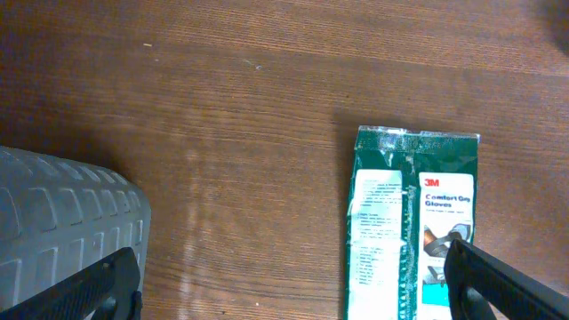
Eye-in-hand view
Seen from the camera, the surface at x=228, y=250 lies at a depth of 310 millimetres.
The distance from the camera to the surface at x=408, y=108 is 317 millimetres.
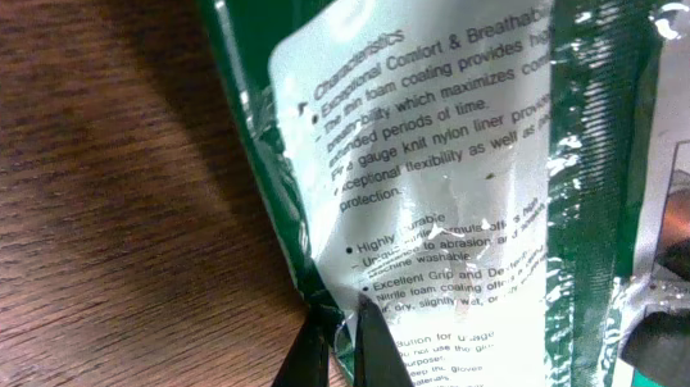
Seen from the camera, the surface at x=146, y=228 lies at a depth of 70 millimetres.
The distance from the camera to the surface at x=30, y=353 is 69 millimetres.
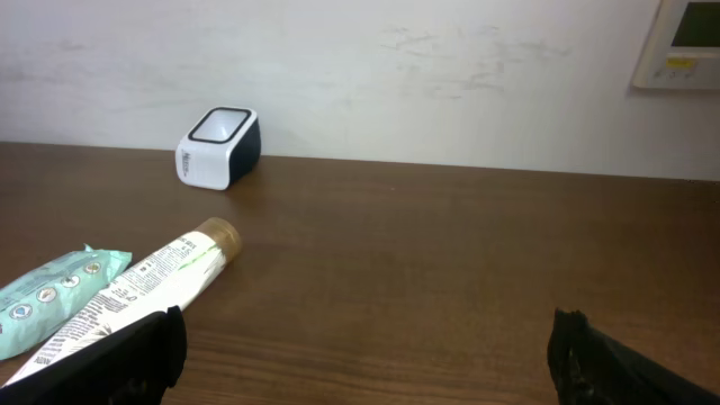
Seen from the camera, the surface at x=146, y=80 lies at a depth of 607 millimetres.
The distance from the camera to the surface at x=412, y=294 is 348 millimetres.
